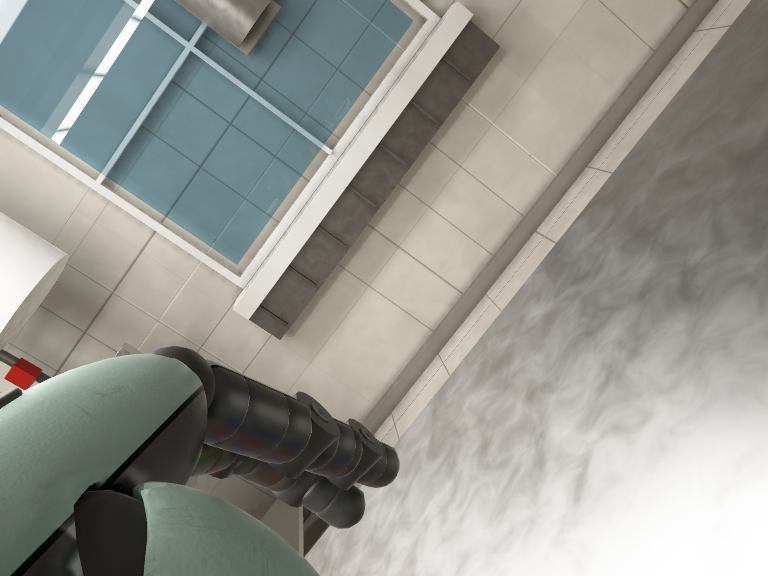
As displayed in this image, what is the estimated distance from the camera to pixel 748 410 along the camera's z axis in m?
0.573

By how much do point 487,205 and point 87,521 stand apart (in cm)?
353.6

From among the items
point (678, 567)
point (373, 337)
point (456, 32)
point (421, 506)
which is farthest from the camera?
point (373, 337)

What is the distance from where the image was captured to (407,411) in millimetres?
3556

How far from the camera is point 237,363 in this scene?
11.821 ft

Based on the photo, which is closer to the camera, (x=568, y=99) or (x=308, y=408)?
(x=308, y=408)

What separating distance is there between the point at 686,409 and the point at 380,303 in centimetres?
299.0

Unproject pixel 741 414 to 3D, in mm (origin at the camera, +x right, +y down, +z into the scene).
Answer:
(292, 103, 576)

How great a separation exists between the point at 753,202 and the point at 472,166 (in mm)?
2797

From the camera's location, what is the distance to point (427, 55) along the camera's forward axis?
315.8cm

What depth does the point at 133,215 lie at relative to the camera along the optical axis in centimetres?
331.0

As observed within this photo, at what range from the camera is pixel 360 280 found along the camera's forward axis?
3563 millimetres

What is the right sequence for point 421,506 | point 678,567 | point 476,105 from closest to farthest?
1. point 678,567
2. point 421,506
3. point 476,105

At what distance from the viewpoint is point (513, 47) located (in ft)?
10.984

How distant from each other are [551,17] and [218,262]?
196.6 centimetres

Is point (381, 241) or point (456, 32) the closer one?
point (456, 32)

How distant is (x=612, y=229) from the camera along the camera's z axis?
94.1cm

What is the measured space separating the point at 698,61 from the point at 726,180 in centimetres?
272.3

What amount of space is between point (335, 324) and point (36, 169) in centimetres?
157.5

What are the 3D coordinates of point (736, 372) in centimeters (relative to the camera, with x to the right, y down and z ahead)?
(30.3, 7.3, 60.8)

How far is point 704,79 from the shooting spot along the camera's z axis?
0.975 meters

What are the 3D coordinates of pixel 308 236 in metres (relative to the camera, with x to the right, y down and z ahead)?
(-0.354, -0.241, 3.311)

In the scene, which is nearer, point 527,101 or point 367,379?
point 527,101
